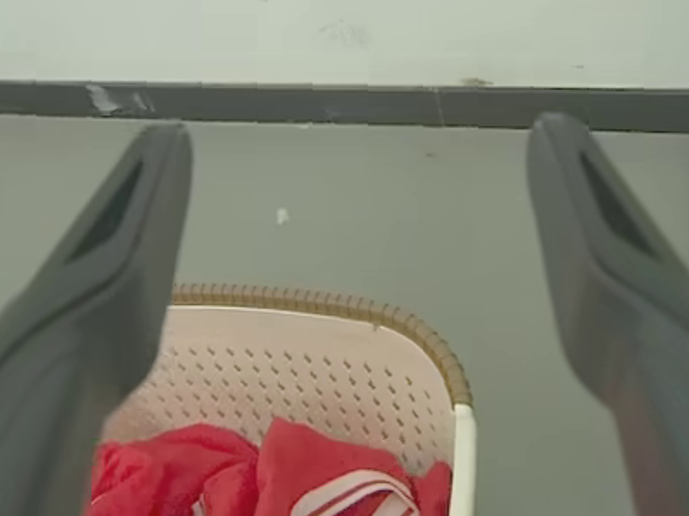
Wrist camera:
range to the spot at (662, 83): 64 centimetres
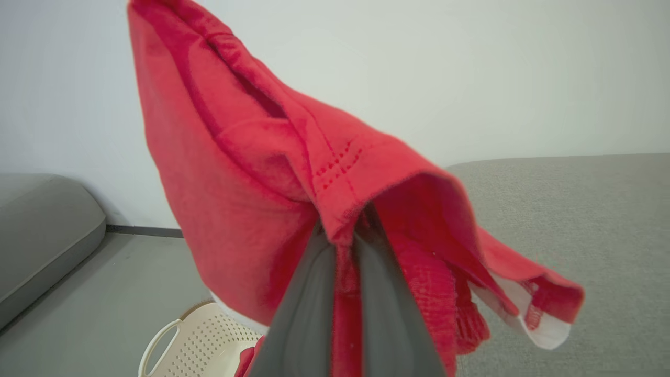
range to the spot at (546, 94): 42 centimetres
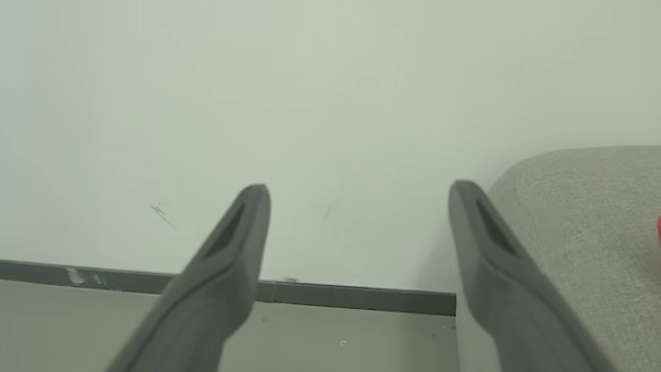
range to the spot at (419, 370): 61 centimetres
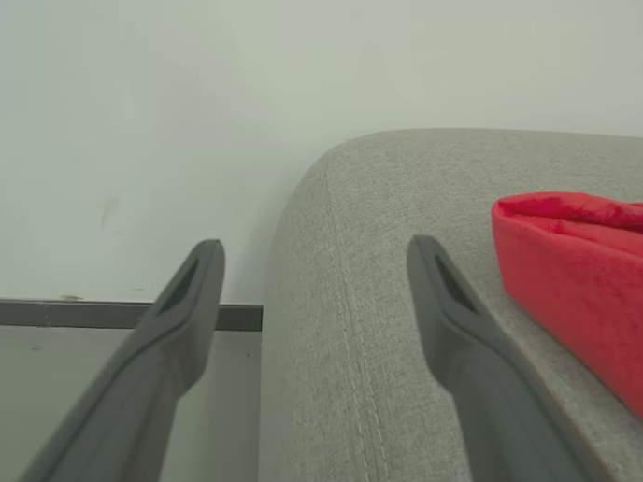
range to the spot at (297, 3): 35 centimetres
